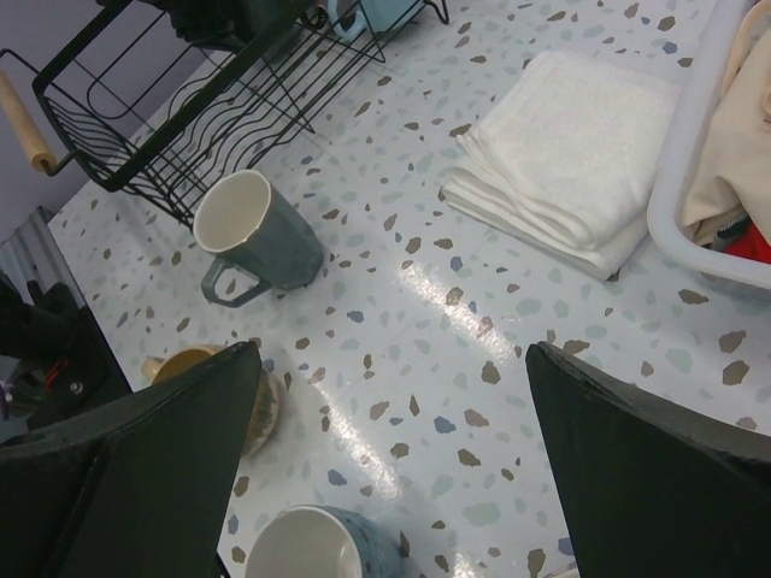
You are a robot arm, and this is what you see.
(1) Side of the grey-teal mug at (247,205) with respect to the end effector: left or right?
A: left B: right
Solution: A
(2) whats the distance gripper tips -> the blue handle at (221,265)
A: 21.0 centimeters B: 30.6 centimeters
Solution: B
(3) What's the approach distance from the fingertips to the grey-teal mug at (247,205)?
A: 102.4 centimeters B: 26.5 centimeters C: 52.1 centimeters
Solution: B
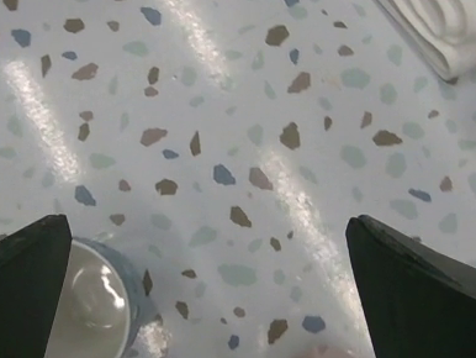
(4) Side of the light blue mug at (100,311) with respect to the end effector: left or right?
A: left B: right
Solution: A
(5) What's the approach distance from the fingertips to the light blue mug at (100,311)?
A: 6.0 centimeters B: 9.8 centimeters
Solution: A
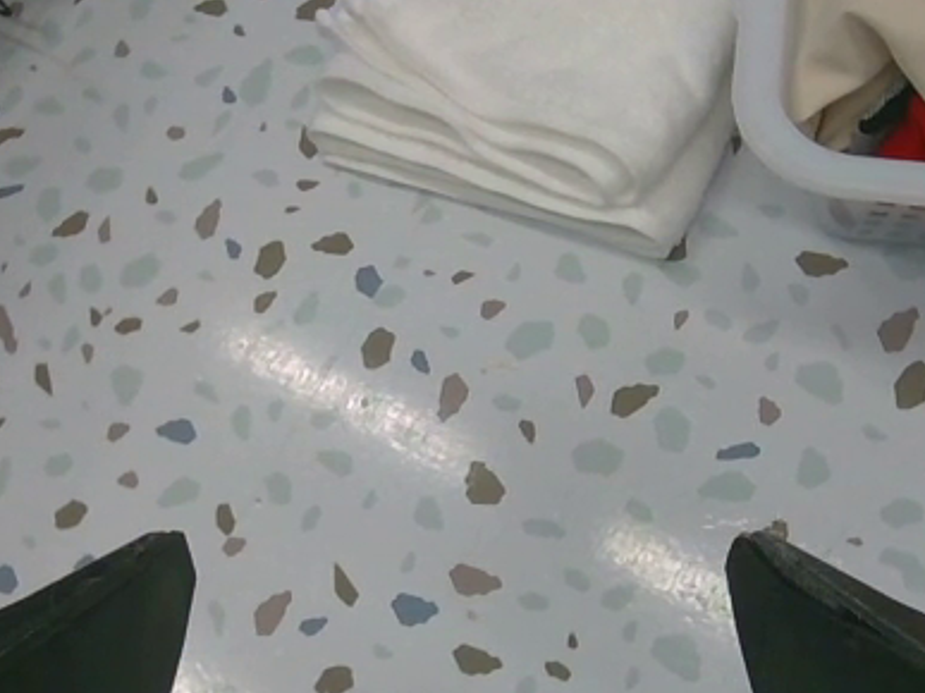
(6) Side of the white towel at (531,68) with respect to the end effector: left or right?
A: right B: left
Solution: A
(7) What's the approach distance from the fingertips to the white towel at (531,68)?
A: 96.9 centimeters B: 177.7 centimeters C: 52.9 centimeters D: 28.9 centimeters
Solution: D
